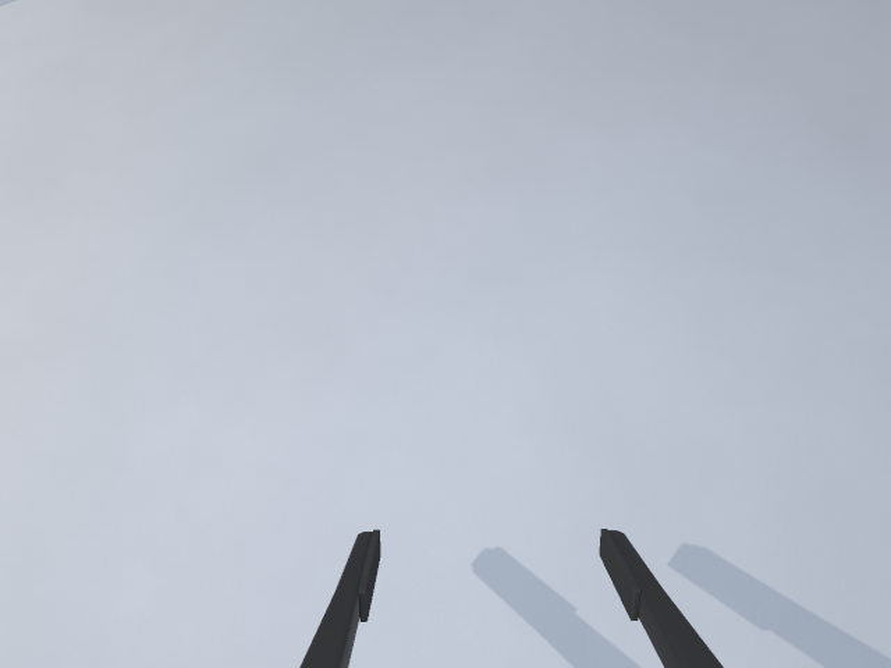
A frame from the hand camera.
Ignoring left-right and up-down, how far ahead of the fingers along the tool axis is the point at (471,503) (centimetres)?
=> The point at (471,503): 2.5 cm.
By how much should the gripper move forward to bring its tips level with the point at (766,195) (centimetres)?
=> About 7.5 cm.
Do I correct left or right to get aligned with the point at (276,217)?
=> For the point at (276,217), it's left.
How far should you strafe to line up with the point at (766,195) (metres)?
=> Probably 0.103 m to the right.
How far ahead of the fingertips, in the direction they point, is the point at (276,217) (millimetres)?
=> That'd be 89 mm.
